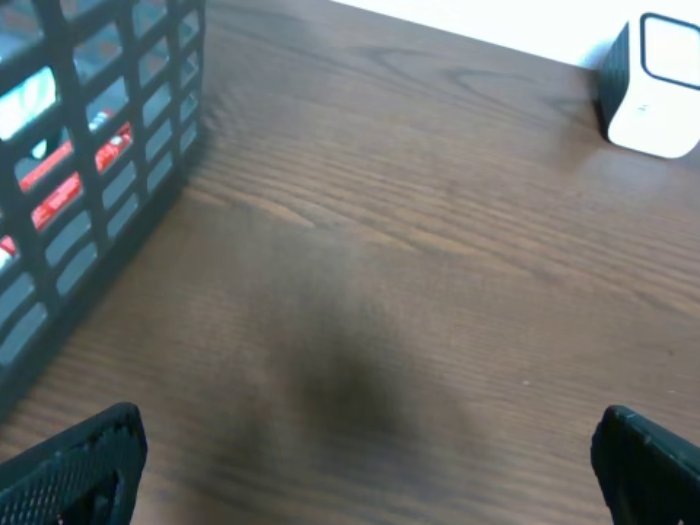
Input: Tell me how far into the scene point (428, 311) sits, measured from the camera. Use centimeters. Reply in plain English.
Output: As far as I can tell, point (428, 311) is 30.0 centimetres from the camera.
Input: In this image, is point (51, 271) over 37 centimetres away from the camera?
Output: no
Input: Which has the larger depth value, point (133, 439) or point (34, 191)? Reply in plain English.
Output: Between point (133, 439) and point (34, 191), the one lying at greater depth is point (34, 191).
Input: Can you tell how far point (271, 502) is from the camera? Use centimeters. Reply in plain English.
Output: The camera is separated from point (271, 502) by 22.0 centimetres.
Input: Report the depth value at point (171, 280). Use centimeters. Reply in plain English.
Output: Along the camera's viewing axis, point (171, 280) is 28.4 centimetres out.
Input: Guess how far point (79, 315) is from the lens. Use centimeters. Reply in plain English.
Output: The camera sees point (79, 315) at a depth of 25.8 centimetres.
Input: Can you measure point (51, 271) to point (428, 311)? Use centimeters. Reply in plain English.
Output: The 3D distance between point (51, 271) and point (428, 311) comes to 20.2 centimetres.
